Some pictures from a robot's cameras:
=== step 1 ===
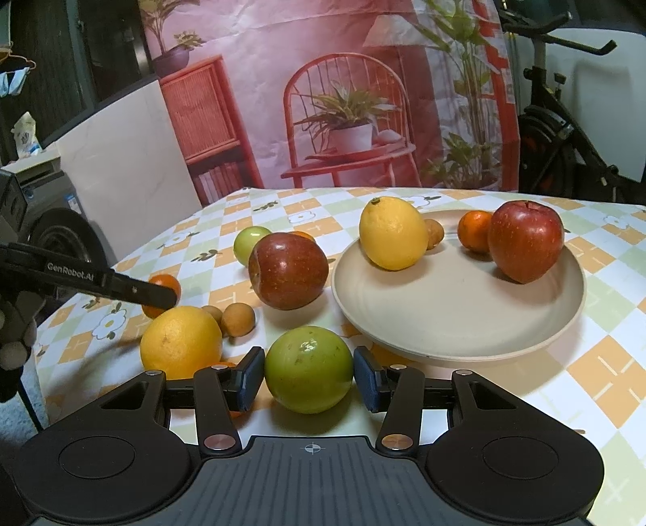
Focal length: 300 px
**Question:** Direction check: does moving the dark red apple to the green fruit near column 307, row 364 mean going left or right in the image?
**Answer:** left

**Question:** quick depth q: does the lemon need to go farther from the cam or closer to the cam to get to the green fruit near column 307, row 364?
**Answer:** closer

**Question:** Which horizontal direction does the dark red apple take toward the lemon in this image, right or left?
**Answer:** left

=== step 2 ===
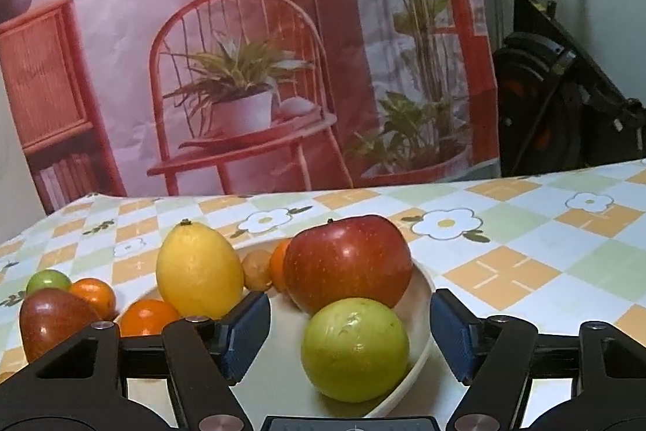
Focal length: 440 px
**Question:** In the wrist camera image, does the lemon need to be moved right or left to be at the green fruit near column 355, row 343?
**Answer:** right

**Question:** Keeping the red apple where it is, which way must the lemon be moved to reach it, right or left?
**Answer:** right

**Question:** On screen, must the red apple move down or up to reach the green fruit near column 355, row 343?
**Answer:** down

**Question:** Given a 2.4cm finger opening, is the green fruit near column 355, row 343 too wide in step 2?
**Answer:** Yep.

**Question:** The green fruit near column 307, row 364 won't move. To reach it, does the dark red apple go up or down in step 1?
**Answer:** down

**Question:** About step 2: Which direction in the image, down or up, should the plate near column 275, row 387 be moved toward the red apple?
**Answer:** up

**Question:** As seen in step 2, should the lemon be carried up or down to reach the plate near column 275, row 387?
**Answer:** down

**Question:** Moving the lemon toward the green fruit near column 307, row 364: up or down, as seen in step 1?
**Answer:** down

